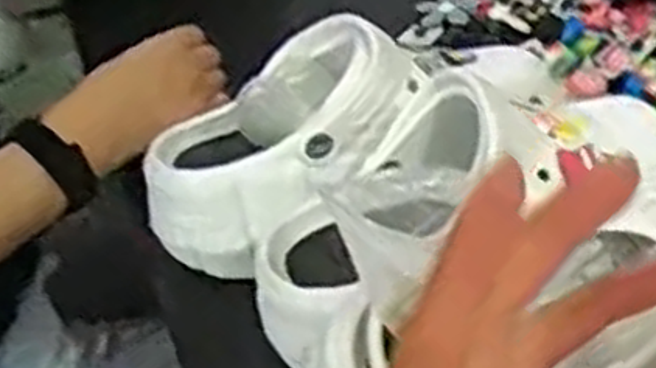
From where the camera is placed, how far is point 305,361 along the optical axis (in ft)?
1.849

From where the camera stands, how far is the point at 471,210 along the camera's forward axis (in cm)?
22.9

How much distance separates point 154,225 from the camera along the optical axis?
24.98 inches

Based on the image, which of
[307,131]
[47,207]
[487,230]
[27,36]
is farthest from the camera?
[27,36]

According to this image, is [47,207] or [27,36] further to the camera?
[27,36]

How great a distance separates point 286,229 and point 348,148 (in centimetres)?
7.6

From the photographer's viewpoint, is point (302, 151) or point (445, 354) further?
point (302, 151)

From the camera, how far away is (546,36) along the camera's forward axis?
851 mm

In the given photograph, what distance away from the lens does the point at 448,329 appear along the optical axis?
0.233 m

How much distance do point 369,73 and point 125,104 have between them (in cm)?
21.2

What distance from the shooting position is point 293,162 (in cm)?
61.7

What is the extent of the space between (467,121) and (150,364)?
41.3 centimetres

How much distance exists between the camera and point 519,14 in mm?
888

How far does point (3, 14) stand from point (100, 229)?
0.480m

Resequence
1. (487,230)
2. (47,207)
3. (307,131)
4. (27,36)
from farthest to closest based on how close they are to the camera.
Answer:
(27,36) > (47,207) > (307,131) > (487,230)

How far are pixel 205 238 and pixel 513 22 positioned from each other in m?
0.362

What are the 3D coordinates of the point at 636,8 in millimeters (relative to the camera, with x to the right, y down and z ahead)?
(244, -139, 871)

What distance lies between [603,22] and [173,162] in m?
0.380

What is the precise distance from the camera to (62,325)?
83.6 centimetres

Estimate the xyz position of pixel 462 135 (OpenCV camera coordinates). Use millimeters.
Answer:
(71, -25, 582)

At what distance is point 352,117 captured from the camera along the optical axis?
0.614 meters

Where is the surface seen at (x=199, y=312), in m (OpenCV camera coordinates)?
(-0.098, 0.098, 0.850)

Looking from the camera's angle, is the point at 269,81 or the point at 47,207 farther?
the point at 47,207
